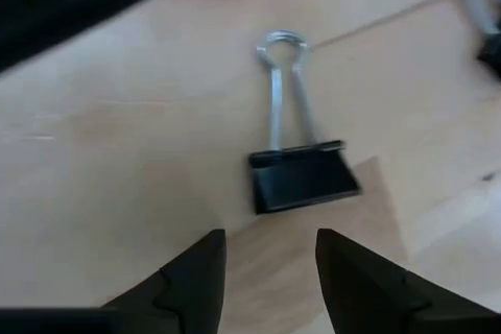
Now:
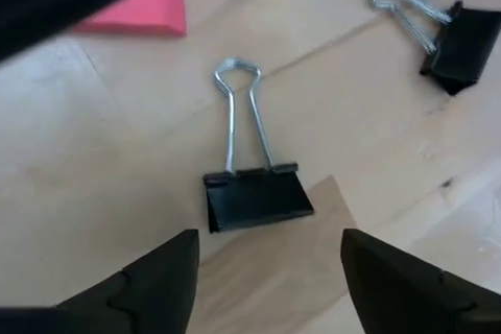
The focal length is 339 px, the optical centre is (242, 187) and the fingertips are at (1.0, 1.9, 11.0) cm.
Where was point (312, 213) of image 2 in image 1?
[354, 193]
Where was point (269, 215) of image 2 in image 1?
[313, 197]
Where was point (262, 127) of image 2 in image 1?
[307, 103]
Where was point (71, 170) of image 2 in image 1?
[112, 126]
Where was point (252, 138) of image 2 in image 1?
[296, 114]
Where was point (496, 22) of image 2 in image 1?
out of view
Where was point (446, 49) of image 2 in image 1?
out of view
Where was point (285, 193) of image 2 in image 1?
[330, 173]
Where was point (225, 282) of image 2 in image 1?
[260, 253]
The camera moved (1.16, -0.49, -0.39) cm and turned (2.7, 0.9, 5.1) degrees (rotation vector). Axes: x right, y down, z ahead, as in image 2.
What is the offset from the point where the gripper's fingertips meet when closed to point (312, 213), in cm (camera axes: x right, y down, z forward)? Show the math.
Match in image 1: (354, 193)
Lens distortion: small
Without the rotation = (354, 193) rotated by (-2.7, -0.9, -5.1) degrees = (349, 199)
Shift in x = 349 − 312 = 37 px
Pixels from centre = 349 − 242 = 107 px
Depth = (focal length × move right − pixels from centre × move ahead) / shift = (339 × 1.16 − 107 × (-0.39)) / 37 = (393.24 − (-41.73)) / 37 = 434.97 / 37 = 11.8 cm
Right of the camera = (x − centre x) × depth / focal length = (312 − 242) × 11.8 / 339 = 2.4 cm
Down from the camera = (y − centre y) × depth / focal length = (213 − 187) × 11.8 / 339 = 0.9 cm
Offset = (right, down, depth) − fingertips = (2.4, 0.9, 11.8) − (1.0, 1.9, 11.0) = (1.4, -1.0, 0.8) cm
Between the fingers? maybe
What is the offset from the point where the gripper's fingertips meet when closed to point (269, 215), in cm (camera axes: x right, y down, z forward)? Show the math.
Match in image 1: (313, 197)
Lens distortion: small
Without the rotation = (313, 197) rotated by (-2.7, -0.9, -5.1) degrees = (309, 207)
Shift in x = 309 − 269 = 40 px
Pixels from centre = 309 − 242 = 67 px
Depth = (focal length × move right − pixels from centre × move ahead) / shift = (339 × 1.16 − 67 × (-0.39)) / 40 = (393.24 − (-26.13)) / 40 = 419.37 / 40 = 10.5 cm
Right of the camera = (x − centre x) × depth / focal length = (269 − 242) × 10.5 / 339 = 0.8 cm
Down from the camera = (y − centre y) × depth / focal length = (215 − 187) × 10.5 / 339 = 0.9 cm
Offset = (right, down, depth) − fingertips = (0.8, 0.9, 10.5) − (1.0, 1.9, 11.0) = (-0.2, -1.0, -0.5) cm
Between the fingers? maybe
